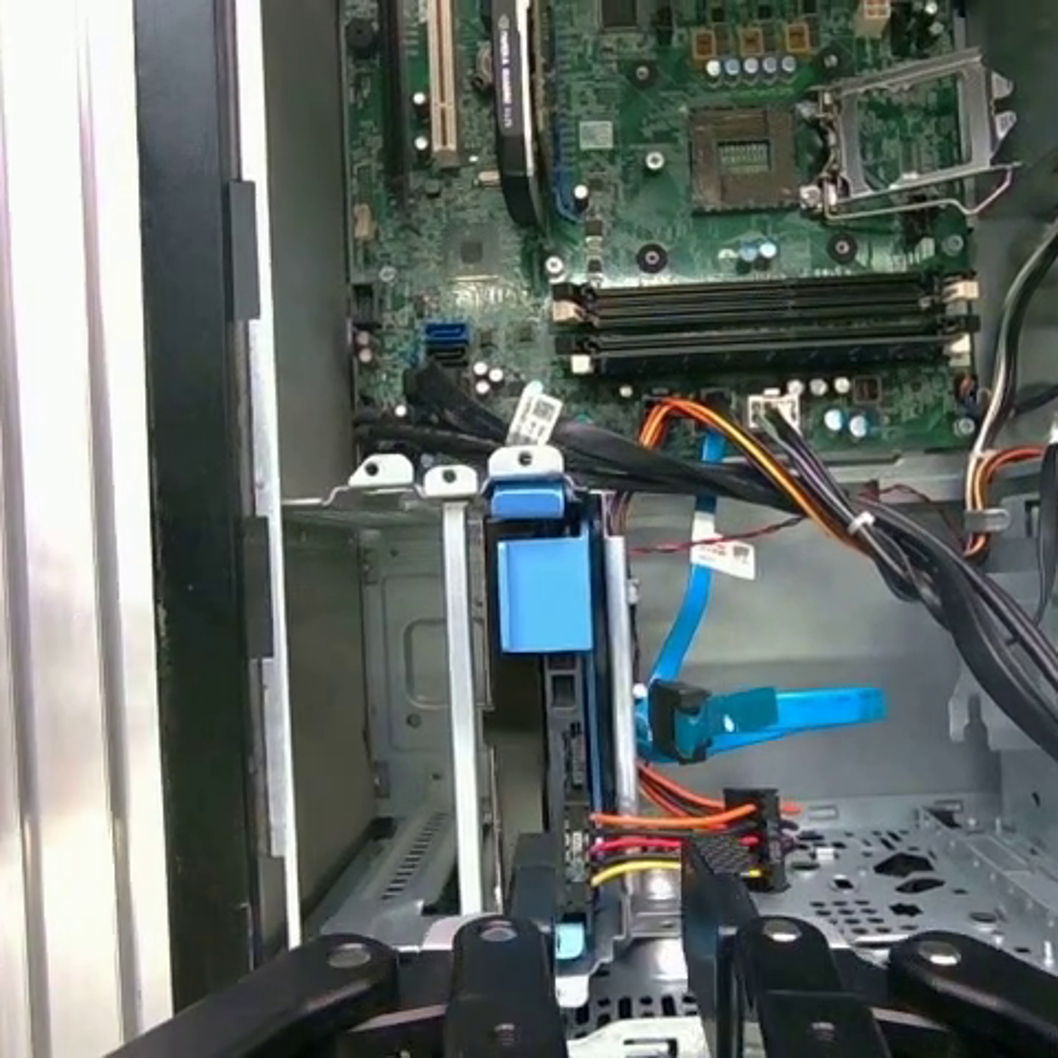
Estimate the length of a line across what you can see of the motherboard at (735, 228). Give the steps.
Physical span ≈ 24.5 cm
Edges: (351, 228), (968, 228)
Span in the image = 968 - 351 = 617 px
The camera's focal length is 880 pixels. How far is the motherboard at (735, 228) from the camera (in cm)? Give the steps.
Distance = focal length · physical span / span in the image = 880 · 24.5 / 617 = 34.9 cm
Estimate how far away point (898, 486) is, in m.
0.339
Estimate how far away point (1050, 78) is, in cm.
29.3
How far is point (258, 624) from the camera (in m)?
0.196
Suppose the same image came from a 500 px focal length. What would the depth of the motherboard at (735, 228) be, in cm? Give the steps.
Distance = focal length · physical span / span in the image = 500 · 24.5 / 617 = 19.9 cm
